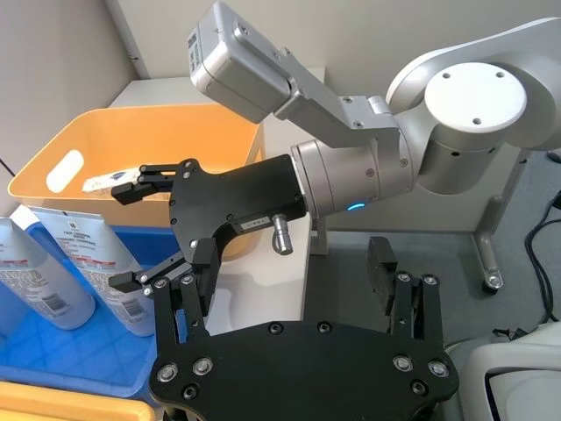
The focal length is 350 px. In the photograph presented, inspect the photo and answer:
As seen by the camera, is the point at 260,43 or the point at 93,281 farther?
the point at 93,281

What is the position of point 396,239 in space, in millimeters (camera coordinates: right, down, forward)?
(434, 107, 1281)

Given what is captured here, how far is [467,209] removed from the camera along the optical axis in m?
1.085

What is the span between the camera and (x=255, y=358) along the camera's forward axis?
0.354 ft

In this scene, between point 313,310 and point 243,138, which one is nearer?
point 243,138

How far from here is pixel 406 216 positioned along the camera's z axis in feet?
3.706

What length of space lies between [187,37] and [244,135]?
437mm

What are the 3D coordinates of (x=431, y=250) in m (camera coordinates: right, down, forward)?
(0.546, 0.141, 1.234)

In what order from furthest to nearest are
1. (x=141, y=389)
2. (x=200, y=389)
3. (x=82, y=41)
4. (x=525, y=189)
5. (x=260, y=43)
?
(x=525, y=189) > (x=82, y=41) > (x=141, y=389) > (x=260, y=43) > (x=200, y=389)

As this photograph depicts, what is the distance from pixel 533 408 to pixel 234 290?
1.738ft

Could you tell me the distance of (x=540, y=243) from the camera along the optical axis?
122.0 centimetres

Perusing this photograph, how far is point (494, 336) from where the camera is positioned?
93.9 centimetres

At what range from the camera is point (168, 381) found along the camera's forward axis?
4.06 inches

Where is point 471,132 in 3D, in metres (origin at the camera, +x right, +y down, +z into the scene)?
(0.111, -0.046, 0.199)

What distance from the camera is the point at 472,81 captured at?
0.211 meters

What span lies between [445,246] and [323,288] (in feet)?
1.559

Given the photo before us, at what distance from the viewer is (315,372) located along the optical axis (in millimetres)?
104

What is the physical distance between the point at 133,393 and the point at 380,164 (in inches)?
10.33

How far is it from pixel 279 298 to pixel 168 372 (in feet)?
1.056

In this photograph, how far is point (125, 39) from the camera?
79.6 cm

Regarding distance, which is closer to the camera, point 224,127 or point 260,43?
point 260,43

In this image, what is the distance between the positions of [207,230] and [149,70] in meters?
0.770

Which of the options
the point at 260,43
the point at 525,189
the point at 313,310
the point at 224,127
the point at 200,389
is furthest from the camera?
the point at 525,189
